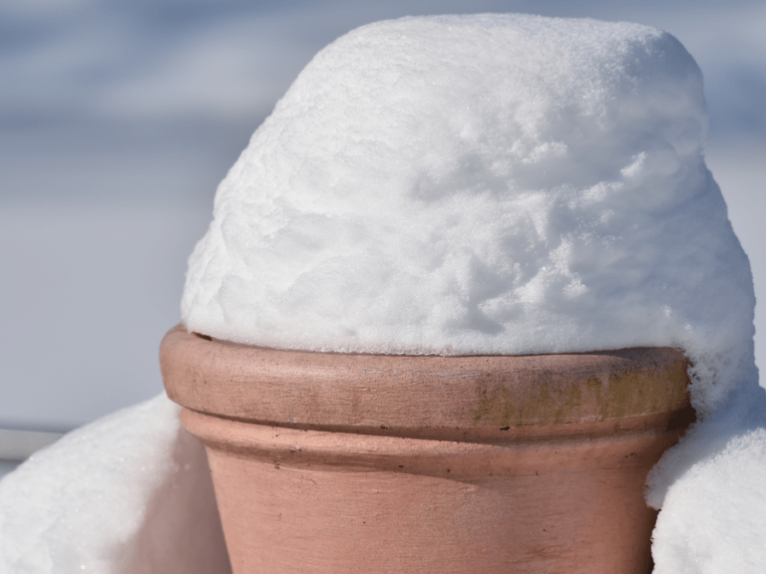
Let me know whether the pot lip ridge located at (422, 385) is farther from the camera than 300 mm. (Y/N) Y.
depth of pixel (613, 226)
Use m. Depth: 0.643 m.
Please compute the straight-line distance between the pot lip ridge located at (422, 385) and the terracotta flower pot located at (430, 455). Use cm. Roughly 4.6 cm in a straight line.
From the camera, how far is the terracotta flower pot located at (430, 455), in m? About 0.616 m from the camera.
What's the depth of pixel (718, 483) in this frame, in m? Somewhere near 0.631 m.
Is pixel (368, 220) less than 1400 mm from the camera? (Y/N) Y.
